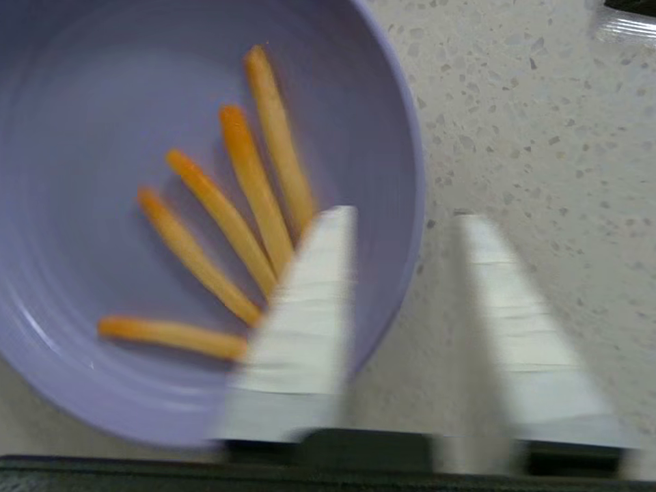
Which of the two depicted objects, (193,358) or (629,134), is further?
(193,358)

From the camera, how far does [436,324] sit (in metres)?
0.176

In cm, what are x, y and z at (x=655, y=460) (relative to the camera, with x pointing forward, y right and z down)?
(16.6, 13.2, 8.7)

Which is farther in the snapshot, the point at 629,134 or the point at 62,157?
the point at 62,157

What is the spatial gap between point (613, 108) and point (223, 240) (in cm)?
16.4

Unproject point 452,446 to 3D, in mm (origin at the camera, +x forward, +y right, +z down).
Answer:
(181, 53, 85)

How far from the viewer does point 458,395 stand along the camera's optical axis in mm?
177

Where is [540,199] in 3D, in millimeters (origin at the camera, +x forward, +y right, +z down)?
(161, 80, -18)

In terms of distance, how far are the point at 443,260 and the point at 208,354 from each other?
0.111 meters

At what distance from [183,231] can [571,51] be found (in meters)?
0.171

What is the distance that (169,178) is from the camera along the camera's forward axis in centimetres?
19.7

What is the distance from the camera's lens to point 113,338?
0.684ft

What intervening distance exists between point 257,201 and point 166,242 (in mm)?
49

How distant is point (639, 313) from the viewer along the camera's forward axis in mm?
160

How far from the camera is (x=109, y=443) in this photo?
0.220 metres

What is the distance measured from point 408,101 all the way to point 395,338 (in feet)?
0.307

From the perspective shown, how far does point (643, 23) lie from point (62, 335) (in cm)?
27.0

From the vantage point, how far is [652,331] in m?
0.160

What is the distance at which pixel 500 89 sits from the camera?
0.519 feet

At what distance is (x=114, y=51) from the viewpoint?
0.624 feet
